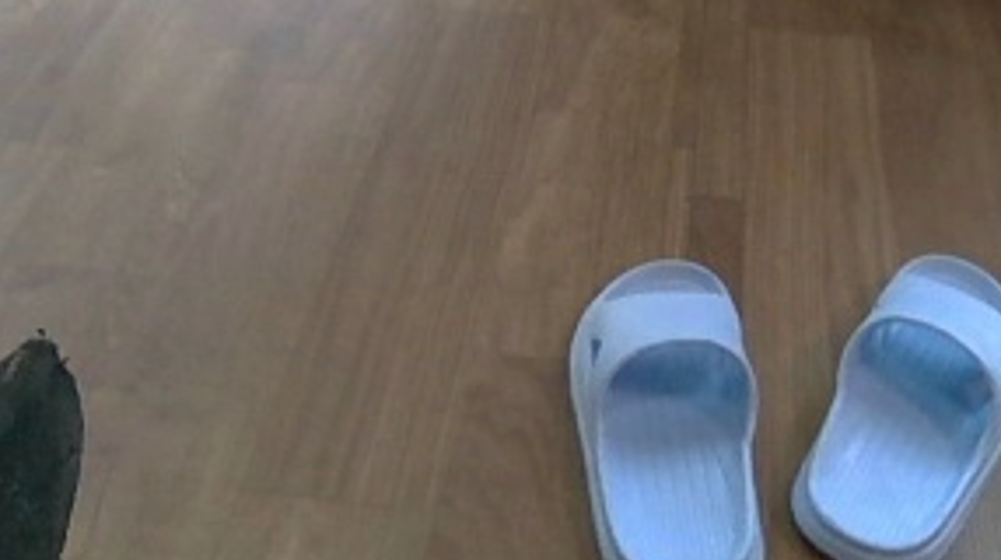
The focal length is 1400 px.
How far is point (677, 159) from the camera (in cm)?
101.1
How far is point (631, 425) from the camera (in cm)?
75.8
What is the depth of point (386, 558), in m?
0.72
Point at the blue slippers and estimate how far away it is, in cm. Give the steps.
Position in the image: (918, 411)
Endpoints: (837, 373), (996, 467)
Apparent size = √((996 − 837)² + (467 − 373)²) = 185 px
Real size ≈ 9.7 cm
Depth = focal length × real size ÷ apparent size = 1400 × 9.7 ÷ 185 = 73.4 cm
